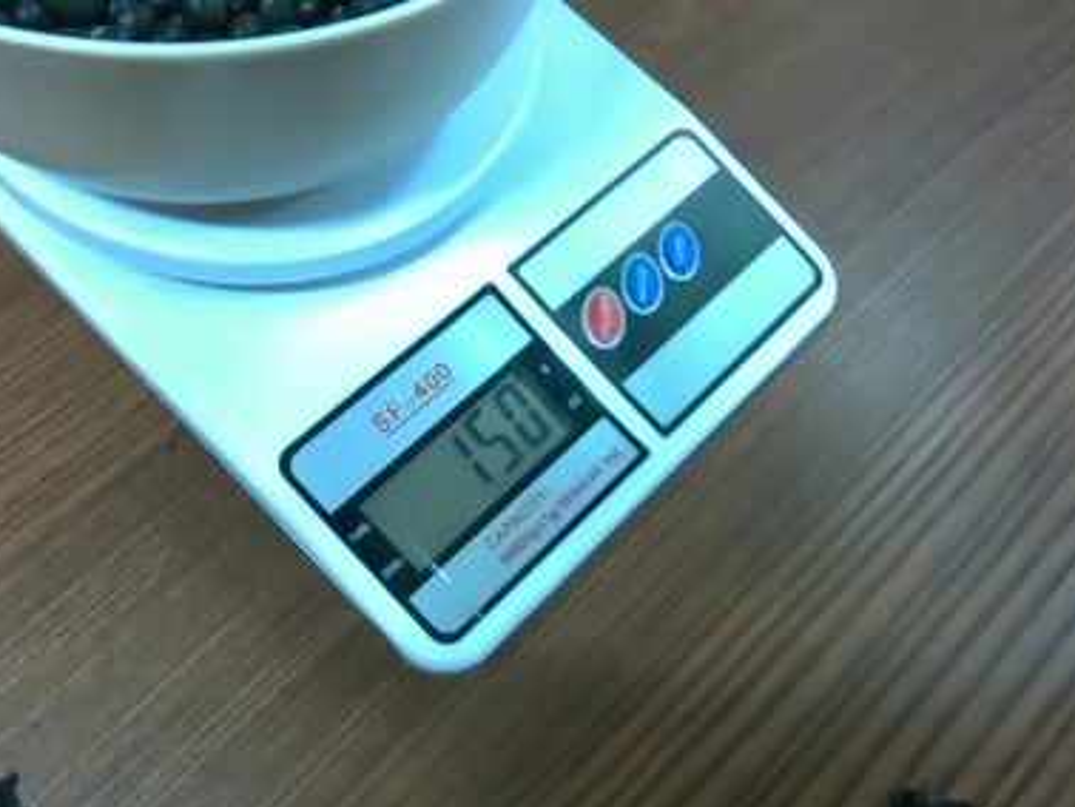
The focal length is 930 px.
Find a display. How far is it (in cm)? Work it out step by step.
Position in the image: (507, 436)
Opposite edges: (390, 539), (548, 395)
Apparent size = sqrt((548 - 390)^2 + (539 - 395)^2) = 214 px
Actual size ≈ 5.0 cm
Distance from the camera = focal length * actual size / apparent size = 930 * 5.0 / 214 = 21.7 cm
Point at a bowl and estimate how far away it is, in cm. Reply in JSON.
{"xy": [240, 117], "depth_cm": 14.8}
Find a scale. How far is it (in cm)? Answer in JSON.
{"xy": [456, 339], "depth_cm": 21.4}
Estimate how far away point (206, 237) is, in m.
0.20
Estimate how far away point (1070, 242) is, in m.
0.28
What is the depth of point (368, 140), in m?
0.17
